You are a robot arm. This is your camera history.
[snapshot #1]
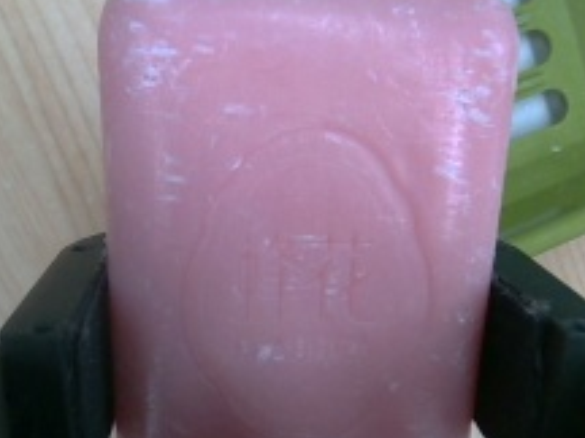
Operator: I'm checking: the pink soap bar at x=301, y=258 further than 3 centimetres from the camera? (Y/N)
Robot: Y.
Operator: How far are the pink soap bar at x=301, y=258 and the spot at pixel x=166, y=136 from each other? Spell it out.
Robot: Two centimetres.
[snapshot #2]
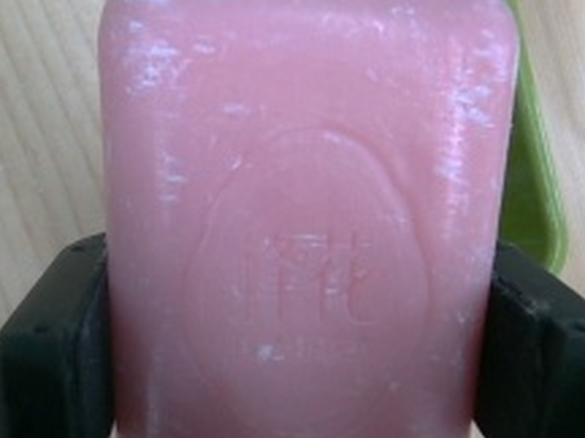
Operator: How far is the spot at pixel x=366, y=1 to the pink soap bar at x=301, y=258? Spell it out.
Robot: Three centimetres.
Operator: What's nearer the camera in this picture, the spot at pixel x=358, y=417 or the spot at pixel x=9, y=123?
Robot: The spot at pixel x=358, y=417.
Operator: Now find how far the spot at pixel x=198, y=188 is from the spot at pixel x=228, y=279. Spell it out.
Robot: One centimetre.
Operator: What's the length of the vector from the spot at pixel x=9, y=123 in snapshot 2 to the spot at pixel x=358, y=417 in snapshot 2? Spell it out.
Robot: Thirteen centimetres.
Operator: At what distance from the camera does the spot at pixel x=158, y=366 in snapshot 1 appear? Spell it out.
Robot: Seven centimetres.
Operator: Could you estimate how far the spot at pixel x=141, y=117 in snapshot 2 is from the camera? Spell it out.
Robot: Six centimetres.
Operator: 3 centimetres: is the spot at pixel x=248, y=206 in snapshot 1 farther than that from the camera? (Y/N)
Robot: Y.
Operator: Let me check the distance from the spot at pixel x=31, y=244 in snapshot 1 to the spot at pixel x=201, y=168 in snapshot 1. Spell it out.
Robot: Ten centimetres.
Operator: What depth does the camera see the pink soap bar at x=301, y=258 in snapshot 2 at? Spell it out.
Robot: Seven centimetres.
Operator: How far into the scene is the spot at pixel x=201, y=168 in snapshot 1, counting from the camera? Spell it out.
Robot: Seven centimetres.
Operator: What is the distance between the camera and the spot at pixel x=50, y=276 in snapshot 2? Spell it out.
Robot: Seven centimetres.
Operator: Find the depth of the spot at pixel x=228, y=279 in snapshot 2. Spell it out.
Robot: Seven centimetres.
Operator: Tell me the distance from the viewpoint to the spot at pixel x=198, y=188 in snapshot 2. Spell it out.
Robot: Seven centimetres.
